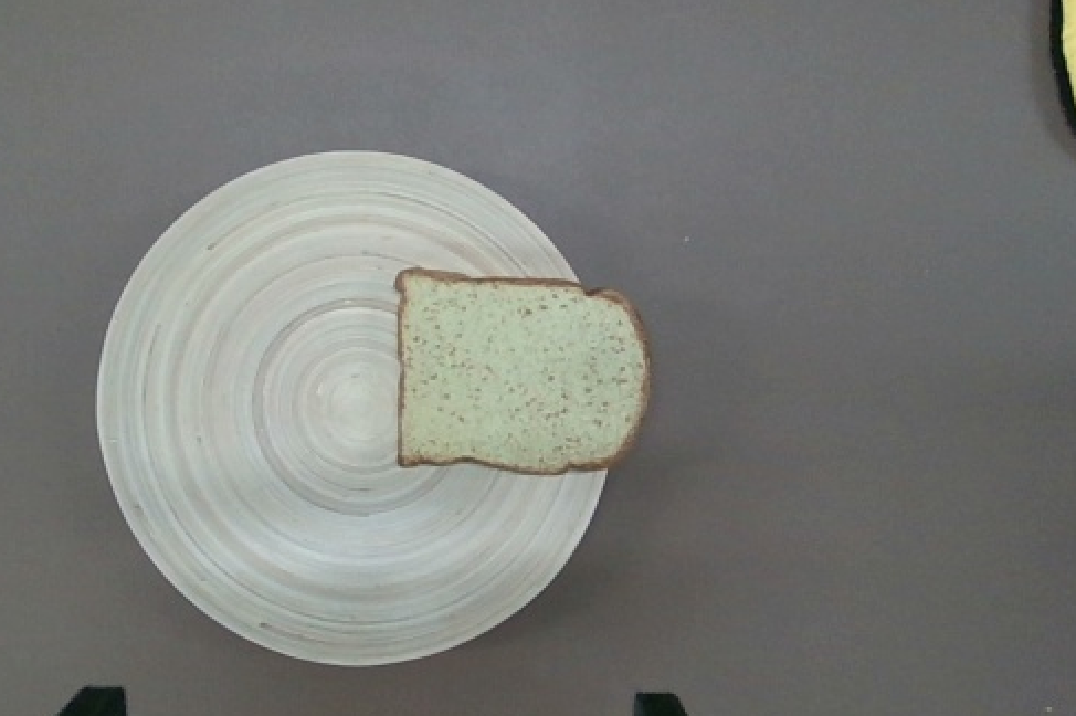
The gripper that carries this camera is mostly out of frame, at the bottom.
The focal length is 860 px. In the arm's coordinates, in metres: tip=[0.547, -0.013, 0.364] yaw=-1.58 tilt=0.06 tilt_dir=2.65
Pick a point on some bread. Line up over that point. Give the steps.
Bread: at (526, 374)
Where the gripper would land: (436, 411)
Offset right in the picture ≈ 0.051 m
Offset up in the picture ≈ 0.022 m
Picture right, in the arm's axes = (cos(yaw), sin(yaw)) = (cos(-1.58), sin(-1.58)) = (-0.009, -1.000)
Picture up, in the arm's axes = (-sin(yaw), cos(yaw)) = (1.000, -0.009)
Move = offset right × picture right + offset up × picture up = 0.051 × (-0.009, -1.000) + 0.022 × (1.000, -0.009) = (0.022, -0.051) m
Target = tip + move = (0.547, -0.013) + (0.022, -0.051) = (0.569, -0.064) m
Distance to move = √(0.022² + (-0.051)²) = 0.056 m
Lined up before the move (within 0.02 m)? 0.056 ≥ 0.02, so no
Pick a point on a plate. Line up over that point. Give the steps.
Plate: at (246, 376)
Where the gripper would land: (436, 411)
Offset right in the picture ≈ -0.115 m
Offset up in the picture ≈ 0.020 m
Picture right, in the arm's axes = (cos(yaw), sin(yaw)) = (cos(-1.58), sin(-1.58)) = (-0.009, -1.000)
Picture up, in the arm's axes = (-sin(yaw), cos(yaw)) = (1.000, -0.009)
Move = offset right × picture right + offset up × picture up = -0.115 × (-0.009, -1.000) + 0.020 × (1.000, -0.009) = (0.021, 0.115) m
Target = tip + move = (0.547, -0.013) + (0.021, 0.115) = (0.568, 0.102) m
Distance to move = √(0.021² + 0.115²) = 0.117 m
Lined up before the move (within 0.02 m)? 0.117 ≥ 0.02, so no
